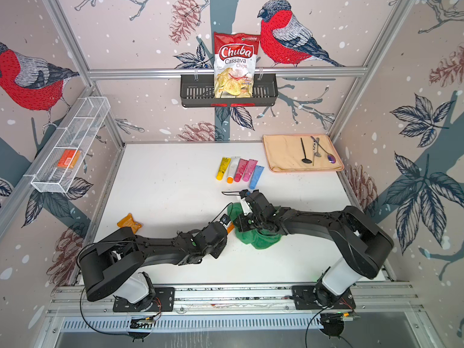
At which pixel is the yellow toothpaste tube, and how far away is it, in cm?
(225, 162), 112.7 cm
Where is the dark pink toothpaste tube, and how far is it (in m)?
(242, 163), 1.124 m
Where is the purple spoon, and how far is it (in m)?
(332, 159), 1.148 m
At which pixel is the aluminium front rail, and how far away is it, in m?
(371, 297), 0.760 m
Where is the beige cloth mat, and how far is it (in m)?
(285, 153), 1.196 m
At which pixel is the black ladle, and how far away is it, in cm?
(305, 160), 113.5 cm
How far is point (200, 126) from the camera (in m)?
1.220
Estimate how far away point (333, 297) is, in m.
0.634
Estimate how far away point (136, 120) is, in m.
1.175
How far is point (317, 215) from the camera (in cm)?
56.7
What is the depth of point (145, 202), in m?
0.987
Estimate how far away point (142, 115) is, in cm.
116.9
